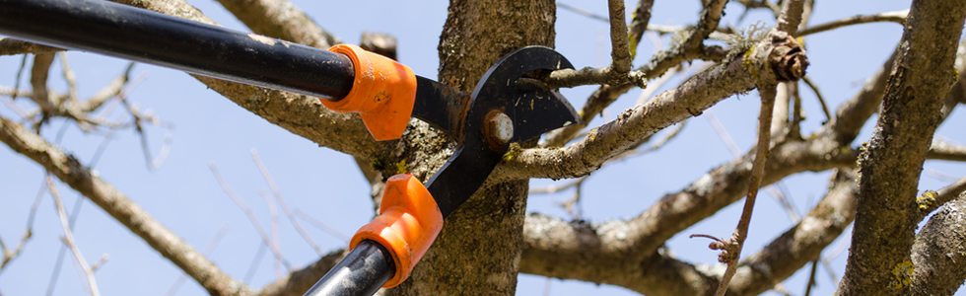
Let me know the length of the thick tree branch at (651, 114). -> From one end to the other, the thick tree branch at (651, 114) is roughly 20.2 cm.
Need the orange plastic grip at (403, 224)'s length. -> The object referred to as the orange plastic grip at (403, 224) is roughly 7.8 cm long.
Determine whether the curved steel blade at (507, 102) is narrower than 9 cm. Write 1 for yes and 0 for no. -> 1
will need to grip the small twig at (858, 20), how wide is it -> Side to side, the width of the small twig at (858, 20) is about 0.7 cm.
How wide do my fingers need to spread to hold the orange plastic grip at (403, 224)? -> Measured across, the orange plastic grip at (403, 224) comes to 5.2 cm.
